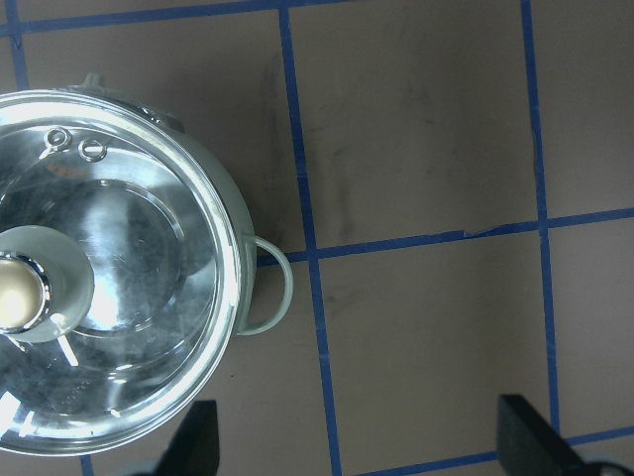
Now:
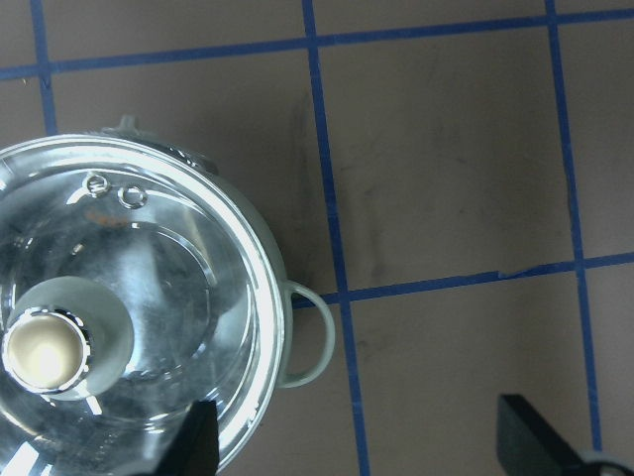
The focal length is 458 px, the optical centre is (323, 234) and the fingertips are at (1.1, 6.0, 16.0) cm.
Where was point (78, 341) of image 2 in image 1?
[38, 286]
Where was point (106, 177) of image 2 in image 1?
[67, 131]
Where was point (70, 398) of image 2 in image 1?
[34, 339]
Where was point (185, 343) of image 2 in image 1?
[156, 297]
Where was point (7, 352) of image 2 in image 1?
out of view
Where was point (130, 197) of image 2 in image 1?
[90, 150]
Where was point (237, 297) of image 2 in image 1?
[200, 251]
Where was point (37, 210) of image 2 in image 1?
[5, 166]
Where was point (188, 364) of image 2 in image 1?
[158, 317]
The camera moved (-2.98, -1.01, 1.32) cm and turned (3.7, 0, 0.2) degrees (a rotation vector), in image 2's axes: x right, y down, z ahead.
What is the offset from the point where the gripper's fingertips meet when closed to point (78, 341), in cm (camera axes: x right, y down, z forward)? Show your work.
Same point in image 1: (38, 286)
Lens distortion: small
Without the rotation = (38, 286) rotated by (-3.7, 0, -0.2) degrees = (36, 317)
Disparity in x = 36 - 78 = -42 px
Pixels from centre = 36 - 323 = -287 px
Depth = (focal length · move right - pixels from centre · move ahead) / disparity = (458 · (-2.98) - (-287) · 1.32) / (-42) = (-1364.84 - (-378.84)) / (-42) = -986 / (-42) = 23.5 cm
Right of the camera = (x - centre x) · depth / focal length = (78 - 323) · 23.5 / 458 = -12.6 cm
Down from the camera = (y - centre y) · depth / focal length = (341 - 234) · 23.5 / 458 = 5.5 cm
From the fingertips = (right, down, depth) - fingertips = (-12.6, 5.5, 23.5) - (1.1, 6.0, 16.0) = (-13.7, -0.5, 7.5) cm
Between the fingers? no
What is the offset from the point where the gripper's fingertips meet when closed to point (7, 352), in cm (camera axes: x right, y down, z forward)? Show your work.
Same point in image 1: out of view, so can't triangulate
Depth ≈ 22.4 cm
Right of the camera = (x - centre x) · depth / focal length = (7 - 323) · 22.4 / 458 = -15.5 cm
Down from the camera = (y - centre y) · depth / focal length = (352 - 234) · 22.4 / 458 = 5.8 cm
From the fingertips = (right, down, depth) - fingertips = (-15.5, 5.8, 22.4) - (1.1, 6.0, 16.0) = (-16.6, -0.2, 6.4) cm
Between the fingers? no
